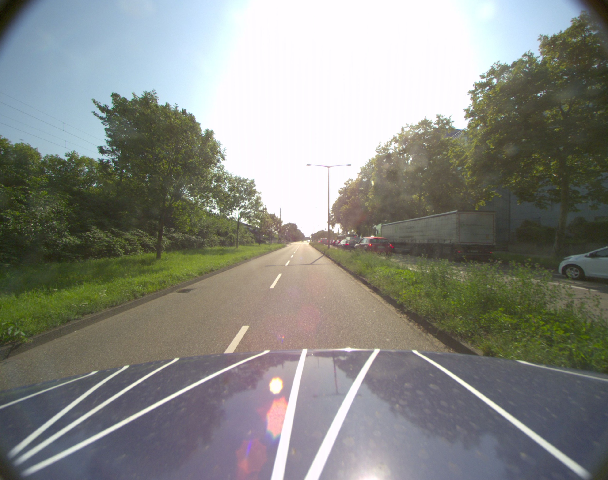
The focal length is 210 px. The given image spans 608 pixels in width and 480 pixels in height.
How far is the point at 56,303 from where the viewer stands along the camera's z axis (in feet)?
15.8

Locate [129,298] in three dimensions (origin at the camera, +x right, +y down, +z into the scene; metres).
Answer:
(-4.44, 1.41, 5.39)

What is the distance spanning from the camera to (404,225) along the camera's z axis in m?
21.7

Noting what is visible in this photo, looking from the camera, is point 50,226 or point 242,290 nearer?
point 242,290

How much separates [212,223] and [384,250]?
20976 mm

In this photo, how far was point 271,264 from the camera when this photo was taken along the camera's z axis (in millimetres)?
14700

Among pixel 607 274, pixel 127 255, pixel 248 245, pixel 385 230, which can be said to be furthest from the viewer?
pixel 248 245

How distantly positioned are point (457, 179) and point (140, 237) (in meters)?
31.3

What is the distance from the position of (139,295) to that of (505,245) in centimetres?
3535

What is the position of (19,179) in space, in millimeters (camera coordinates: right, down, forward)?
(-13411, -2947, 10027)

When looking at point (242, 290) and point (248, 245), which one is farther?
point (248, 245)

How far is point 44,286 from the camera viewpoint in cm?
623

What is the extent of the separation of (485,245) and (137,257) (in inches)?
890

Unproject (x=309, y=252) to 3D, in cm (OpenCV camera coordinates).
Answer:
(59, 119, 2597)

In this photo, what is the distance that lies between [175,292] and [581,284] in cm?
1437

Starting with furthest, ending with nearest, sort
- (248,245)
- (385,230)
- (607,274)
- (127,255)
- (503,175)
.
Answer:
(248,245), (385,230), (127,255), (503,175), (607,274)

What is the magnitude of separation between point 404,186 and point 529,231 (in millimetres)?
13823

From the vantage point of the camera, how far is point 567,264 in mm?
8379

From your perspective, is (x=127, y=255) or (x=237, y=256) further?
(x=237, y=256)

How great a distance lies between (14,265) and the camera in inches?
304

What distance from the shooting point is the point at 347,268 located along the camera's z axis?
983 centimetres

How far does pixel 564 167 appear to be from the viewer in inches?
558

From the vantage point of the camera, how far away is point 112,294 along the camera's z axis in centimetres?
528
